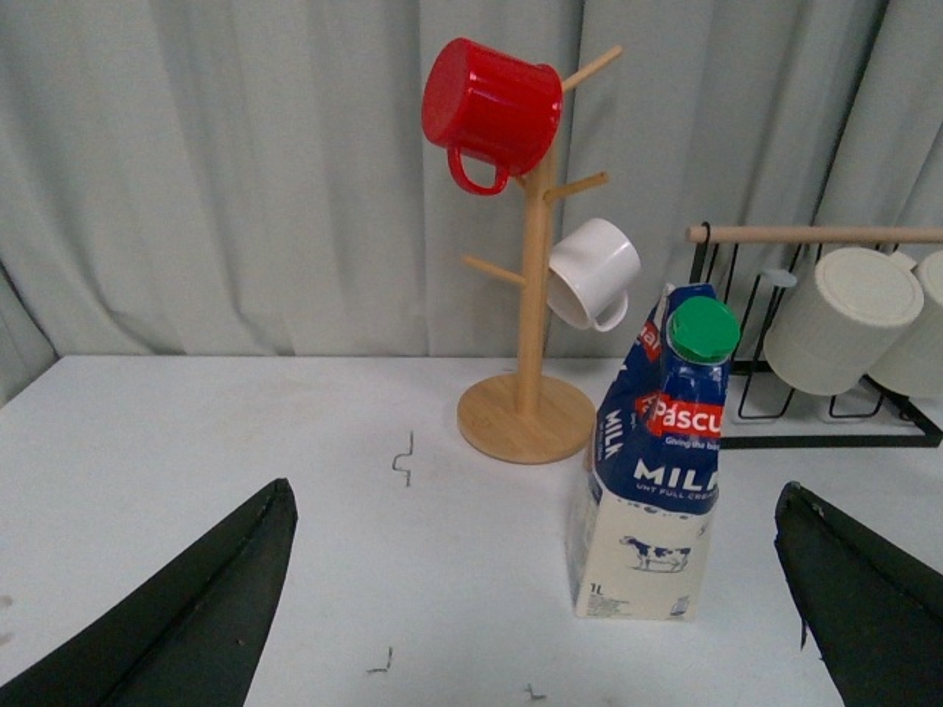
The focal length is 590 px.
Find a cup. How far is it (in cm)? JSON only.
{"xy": [492, 103], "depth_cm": 35.9}
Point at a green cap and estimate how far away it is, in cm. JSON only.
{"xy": [705, 330], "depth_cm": 27.6}
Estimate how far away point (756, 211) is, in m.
0.532
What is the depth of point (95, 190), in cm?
52.4
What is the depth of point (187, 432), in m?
0.535
